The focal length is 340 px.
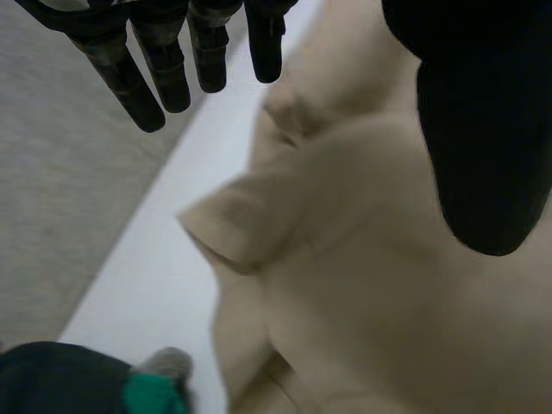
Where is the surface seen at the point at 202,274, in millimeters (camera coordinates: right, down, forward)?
(-78, 68, 353)

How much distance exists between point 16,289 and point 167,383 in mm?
424

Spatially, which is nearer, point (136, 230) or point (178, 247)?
point (178, 247)

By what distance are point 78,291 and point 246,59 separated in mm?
503

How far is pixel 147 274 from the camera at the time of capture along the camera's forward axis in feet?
1.45

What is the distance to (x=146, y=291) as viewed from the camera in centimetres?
41.9

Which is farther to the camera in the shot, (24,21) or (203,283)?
(24,21)

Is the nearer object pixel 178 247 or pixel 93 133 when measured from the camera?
pixel 178 247

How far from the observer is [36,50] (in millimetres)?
505

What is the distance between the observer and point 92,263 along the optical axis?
1.884 feet

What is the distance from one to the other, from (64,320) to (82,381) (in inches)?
16.52

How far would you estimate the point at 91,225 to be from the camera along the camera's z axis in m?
0.57

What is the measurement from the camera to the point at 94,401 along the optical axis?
0.20m

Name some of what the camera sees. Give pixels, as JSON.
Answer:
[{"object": "tan folds", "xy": [361, 293]}]

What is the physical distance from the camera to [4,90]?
48.5 cm

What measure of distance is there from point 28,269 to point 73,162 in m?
0.18

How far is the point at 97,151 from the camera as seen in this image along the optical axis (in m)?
0.57

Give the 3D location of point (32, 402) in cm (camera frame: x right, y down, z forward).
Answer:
(-13.8, 10.9, 19.0)
